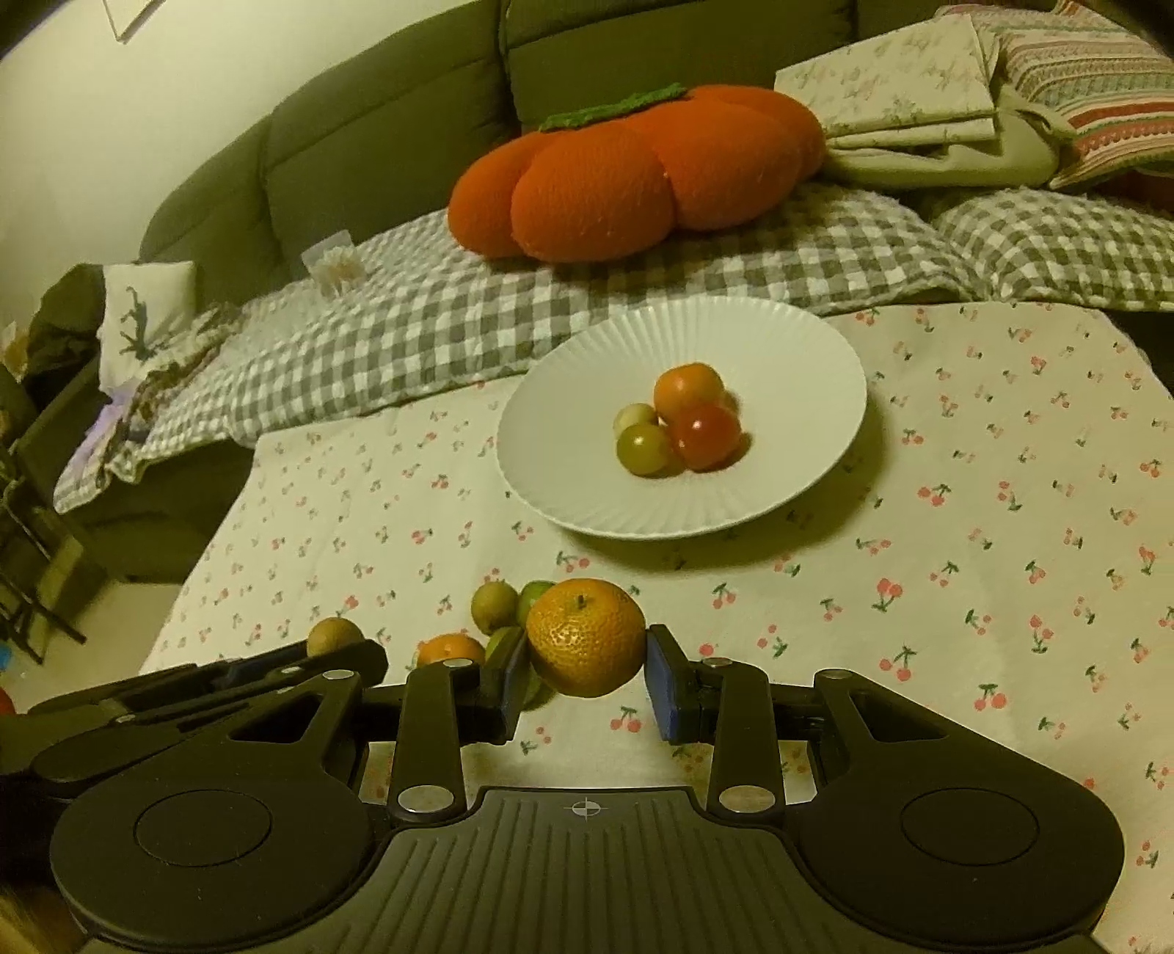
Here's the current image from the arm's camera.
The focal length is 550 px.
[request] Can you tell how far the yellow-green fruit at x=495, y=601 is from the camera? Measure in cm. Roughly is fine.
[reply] 25 cm
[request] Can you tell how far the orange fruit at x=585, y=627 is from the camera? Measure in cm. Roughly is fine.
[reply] 13 cm
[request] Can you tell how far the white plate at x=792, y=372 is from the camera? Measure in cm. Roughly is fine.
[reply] 30 cm
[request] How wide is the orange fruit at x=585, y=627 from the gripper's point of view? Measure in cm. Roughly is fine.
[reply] 3 cm
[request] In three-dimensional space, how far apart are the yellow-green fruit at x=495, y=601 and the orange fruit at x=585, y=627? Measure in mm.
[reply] 136 mm
